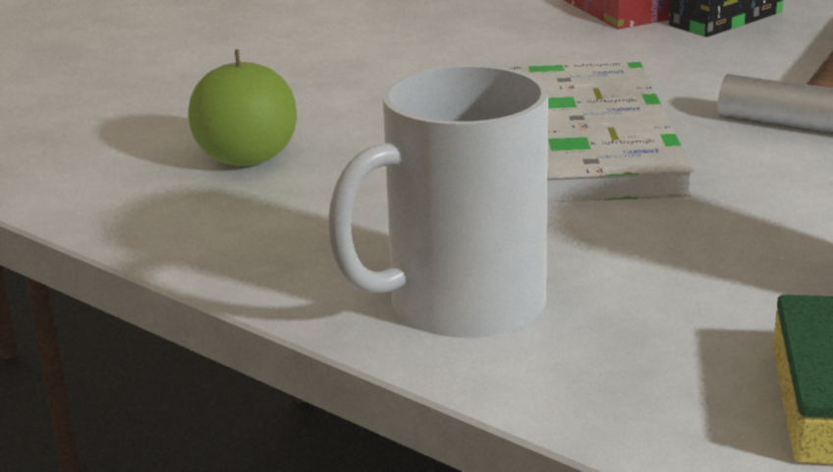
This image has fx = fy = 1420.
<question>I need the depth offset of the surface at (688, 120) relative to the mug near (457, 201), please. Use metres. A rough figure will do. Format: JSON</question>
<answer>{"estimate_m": 0.26}</answer>
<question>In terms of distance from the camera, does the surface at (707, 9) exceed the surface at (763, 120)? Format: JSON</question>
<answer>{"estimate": true}</answer>
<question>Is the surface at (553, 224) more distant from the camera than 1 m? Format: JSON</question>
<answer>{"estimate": false}</answer>
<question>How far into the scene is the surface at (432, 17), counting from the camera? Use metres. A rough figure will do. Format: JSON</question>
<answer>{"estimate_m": 1.08}</answer>
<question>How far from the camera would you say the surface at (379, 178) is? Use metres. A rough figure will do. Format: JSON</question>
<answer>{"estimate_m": 0.81}</answer>
